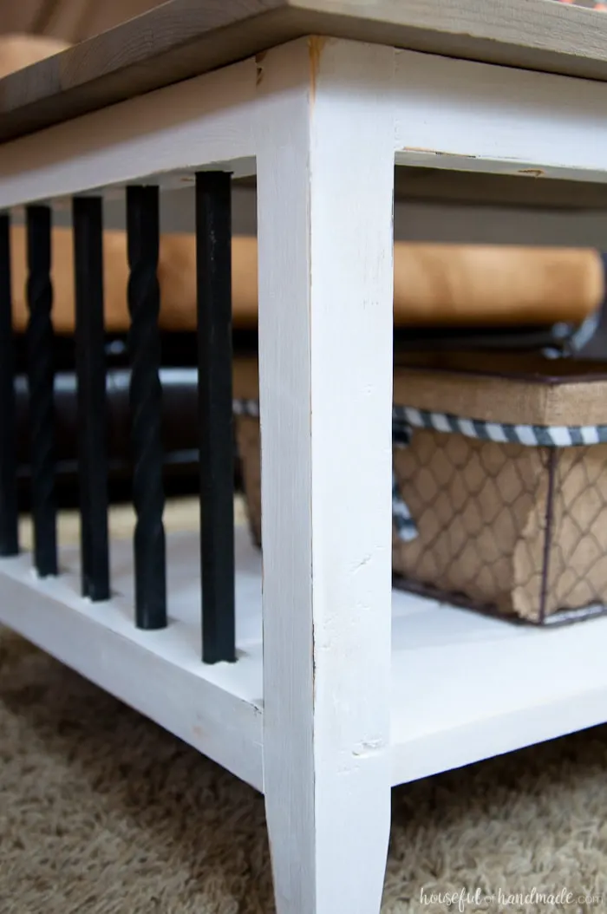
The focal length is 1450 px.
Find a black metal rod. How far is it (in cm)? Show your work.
Position in the image: (214, 413)
Edge pixels: (214, 172), (218, 662)
Size in pixels = √((218 − 214)² + (662 − 172)²) = 490 px
Real size ≈ 23.0 cm
Depth = focal length × real size ÷ size in pixels = 1450 × 23.0 ÷ 490 = 68.1 cm
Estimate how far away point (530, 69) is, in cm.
62.1
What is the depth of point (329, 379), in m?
0.582
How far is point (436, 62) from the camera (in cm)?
59.4
